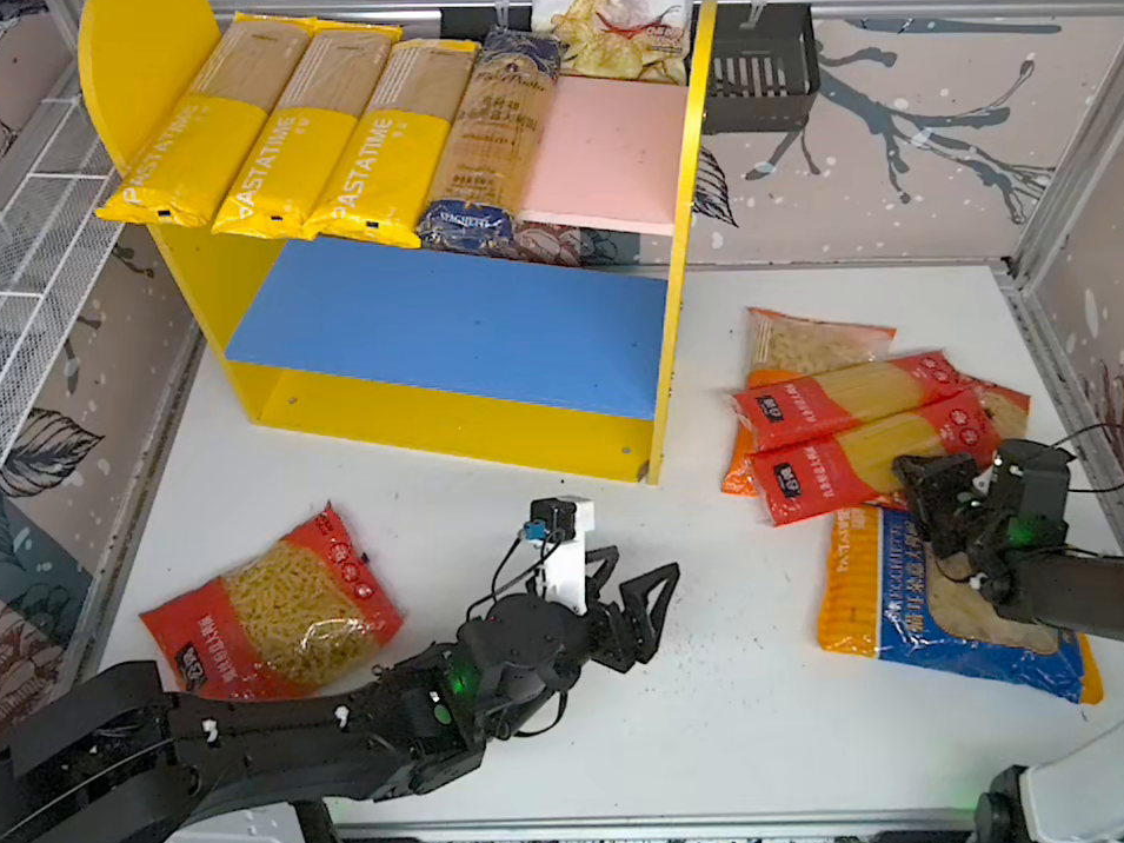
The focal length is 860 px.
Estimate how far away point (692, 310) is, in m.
1.181
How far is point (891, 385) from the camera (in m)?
1.031
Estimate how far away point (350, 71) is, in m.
0.820
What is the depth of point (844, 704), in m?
0.856
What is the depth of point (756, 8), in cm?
92.6
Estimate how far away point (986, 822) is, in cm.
67.8
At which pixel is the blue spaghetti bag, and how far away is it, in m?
(503, 128), 0.750 m
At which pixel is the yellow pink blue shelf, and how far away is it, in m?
(554, 345), 0.961 m
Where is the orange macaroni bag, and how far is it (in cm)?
(779, 345), 108.8 cm
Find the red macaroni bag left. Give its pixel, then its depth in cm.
(286, 622), 86.3 cm
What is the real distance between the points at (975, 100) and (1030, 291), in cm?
34.7
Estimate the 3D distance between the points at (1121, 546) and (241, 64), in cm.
107.3
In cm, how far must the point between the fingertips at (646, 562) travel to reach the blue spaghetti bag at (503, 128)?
41.0
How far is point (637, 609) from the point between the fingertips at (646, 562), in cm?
9.4
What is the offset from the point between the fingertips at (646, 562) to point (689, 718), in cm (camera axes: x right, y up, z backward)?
4.7, -17.1, -6.4
